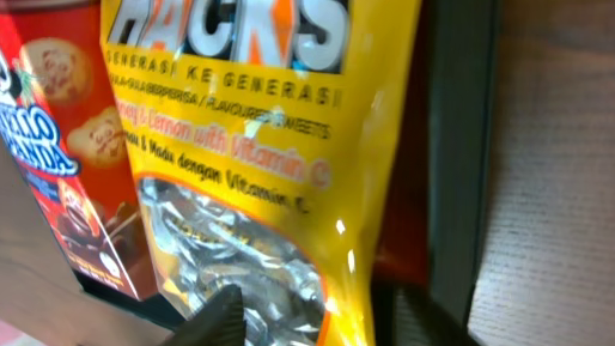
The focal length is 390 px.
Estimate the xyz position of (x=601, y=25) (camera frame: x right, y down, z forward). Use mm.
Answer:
(91, -46, 117)

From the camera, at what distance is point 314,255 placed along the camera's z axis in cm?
8.5

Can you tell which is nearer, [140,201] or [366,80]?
[366,80]

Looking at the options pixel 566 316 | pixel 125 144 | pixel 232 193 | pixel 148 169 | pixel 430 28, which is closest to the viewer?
pixel 430 28

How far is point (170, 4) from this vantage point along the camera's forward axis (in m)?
0.105

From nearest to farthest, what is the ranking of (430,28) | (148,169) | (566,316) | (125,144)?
(430,28)
(148,169)
(125,144)
(566,316)

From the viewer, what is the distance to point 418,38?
0.068m

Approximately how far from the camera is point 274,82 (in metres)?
0.082

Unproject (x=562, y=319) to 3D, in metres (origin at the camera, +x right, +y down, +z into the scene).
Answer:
(0.115, 0.066, 0.171)

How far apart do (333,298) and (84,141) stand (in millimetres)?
105

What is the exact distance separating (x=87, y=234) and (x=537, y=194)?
182 millimetres

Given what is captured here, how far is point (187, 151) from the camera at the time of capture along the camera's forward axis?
100 millimetres

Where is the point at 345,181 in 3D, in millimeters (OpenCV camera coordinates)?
(8, 2, 77)

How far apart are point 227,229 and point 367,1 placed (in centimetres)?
6.4

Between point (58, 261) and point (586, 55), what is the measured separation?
52.7cm

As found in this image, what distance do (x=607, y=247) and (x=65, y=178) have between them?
0.209 metres

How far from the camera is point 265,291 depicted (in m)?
0.102

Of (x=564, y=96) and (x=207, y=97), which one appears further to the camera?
(x=564, y=96)

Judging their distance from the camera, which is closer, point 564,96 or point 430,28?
point 430,28

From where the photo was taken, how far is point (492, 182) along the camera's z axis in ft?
0.517

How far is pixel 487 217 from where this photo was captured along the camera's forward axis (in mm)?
166

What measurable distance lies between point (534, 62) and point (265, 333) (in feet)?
0.408

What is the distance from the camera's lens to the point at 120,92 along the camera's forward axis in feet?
0.388
